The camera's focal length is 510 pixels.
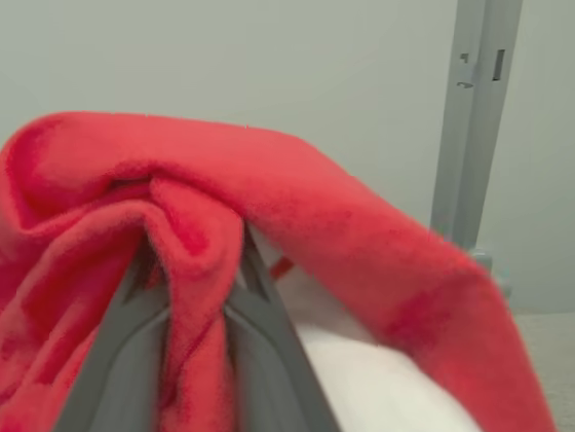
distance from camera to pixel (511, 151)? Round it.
around 65 centimeters
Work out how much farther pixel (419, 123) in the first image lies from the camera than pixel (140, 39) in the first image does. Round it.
around 10 centimeters
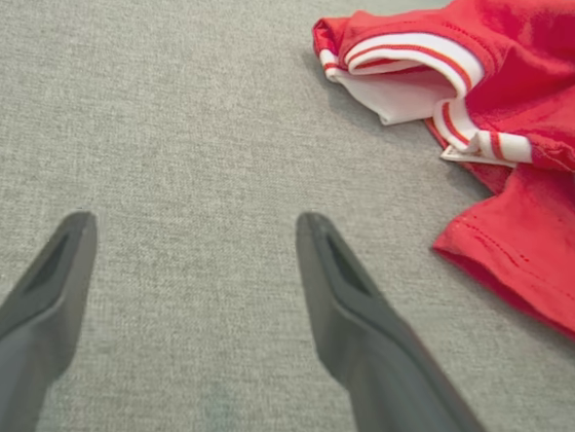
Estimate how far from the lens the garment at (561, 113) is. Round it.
around 24 centimeters
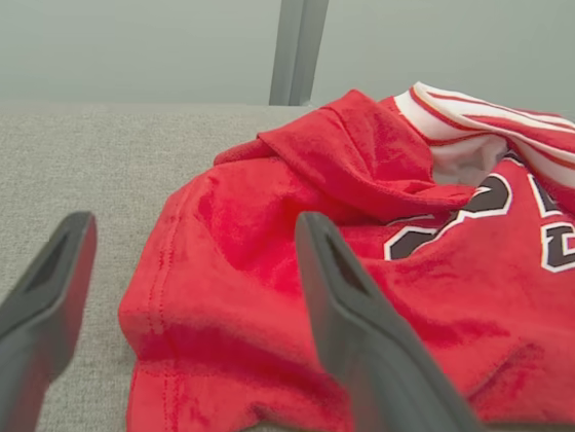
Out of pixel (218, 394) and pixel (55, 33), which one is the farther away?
pixel (55, 33)
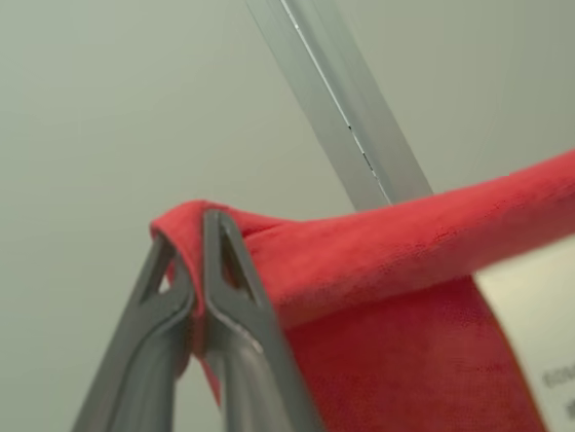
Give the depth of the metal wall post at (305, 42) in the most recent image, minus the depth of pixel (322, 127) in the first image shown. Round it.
-12 centimeters
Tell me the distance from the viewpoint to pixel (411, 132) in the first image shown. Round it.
around 61 centimeters
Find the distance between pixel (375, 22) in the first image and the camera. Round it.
around 55 centimeters
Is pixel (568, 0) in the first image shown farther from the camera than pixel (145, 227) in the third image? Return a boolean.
true
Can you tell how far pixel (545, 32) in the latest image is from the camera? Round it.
around 51 centimeters
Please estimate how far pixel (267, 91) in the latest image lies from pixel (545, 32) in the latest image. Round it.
around 26 centimeters
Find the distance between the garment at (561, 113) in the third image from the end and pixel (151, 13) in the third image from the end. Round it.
around 20 centimeters
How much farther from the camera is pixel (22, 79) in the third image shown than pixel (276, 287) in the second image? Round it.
49 centimeters
